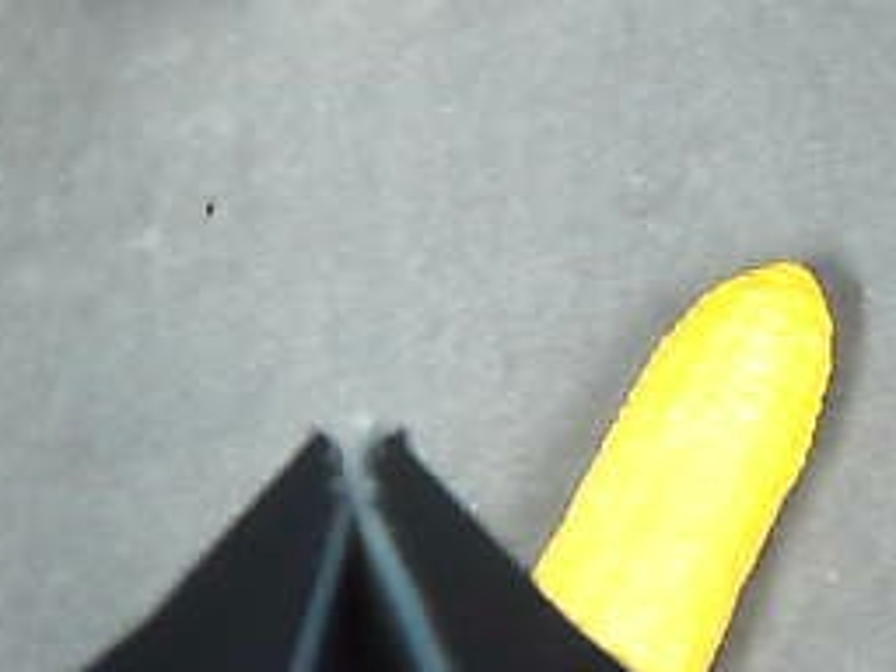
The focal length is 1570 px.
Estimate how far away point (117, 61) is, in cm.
54.3
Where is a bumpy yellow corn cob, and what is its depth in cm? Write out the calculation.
Position in the image: (645, 561)
Endpoints: (614, 422), (780, 505)
Span in pixels = sqrt((780 - 614)**2 + (505 - 422)**2) = 186 px
True span ~ 4.1 cm
Distance = focal length * true span / span in pixels = 1570 * 4.1 / 186 = 34.6 cm
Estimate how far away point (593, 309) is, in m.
0.42
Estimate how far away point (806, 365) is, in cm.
36.3
